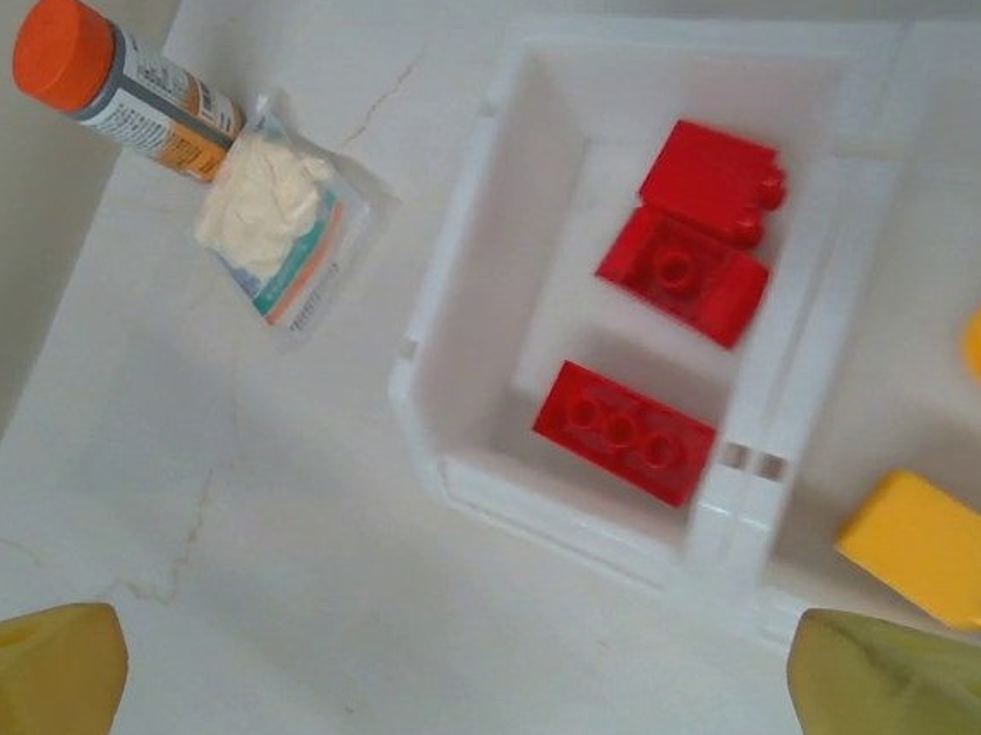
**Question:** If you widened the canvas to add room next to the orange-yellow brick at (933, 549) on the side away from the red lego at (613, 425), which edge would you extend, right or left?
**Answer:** right

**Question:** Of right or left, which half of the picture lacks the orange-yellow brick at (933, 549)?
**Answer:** left

